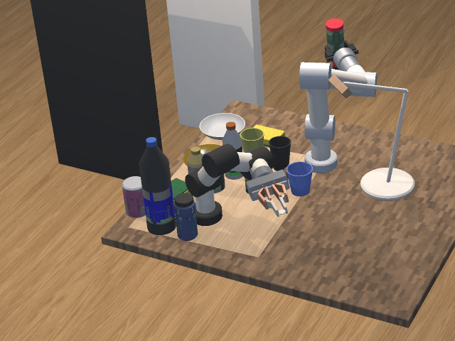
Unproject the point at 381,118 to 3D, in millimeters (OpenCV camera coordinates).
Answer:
(709, -241, 5455)

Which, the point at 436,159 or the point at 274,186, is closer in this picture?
the point at 274,186

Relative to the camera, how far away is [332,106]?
5574 millimetres

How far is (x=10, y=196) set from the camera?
5126 mm

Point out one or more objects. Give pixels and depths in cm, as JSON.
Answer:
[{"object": "bottle", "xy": [157, 190], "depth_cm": 345.8}]

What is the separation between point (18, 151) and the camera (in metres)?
5.426

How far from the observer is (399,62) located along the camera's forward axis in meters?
5.878

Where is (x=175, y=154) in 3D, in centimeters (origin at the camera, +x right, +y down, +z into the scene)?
(-23.5, -7.2, 531.6)

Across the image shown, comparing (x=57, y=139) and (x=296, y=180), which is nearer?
(x=296, y=180)

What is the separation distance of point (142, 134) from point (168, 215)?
1.489 metres

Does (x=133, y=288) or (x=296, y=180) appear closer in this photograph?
(x=296, y=180)

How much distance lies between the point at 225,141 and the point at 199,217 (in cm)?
28.3

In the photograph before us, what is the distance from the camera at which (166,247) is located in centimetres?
349.9

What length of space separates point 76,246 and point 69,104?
66.3 centimetres

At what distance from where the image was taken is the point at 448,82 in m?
5.688

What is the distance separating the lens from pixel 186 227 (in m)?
3.482

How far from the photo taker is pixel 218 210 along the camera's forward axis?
140.72 inches

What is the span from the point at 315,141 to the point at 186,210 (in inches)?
20.71
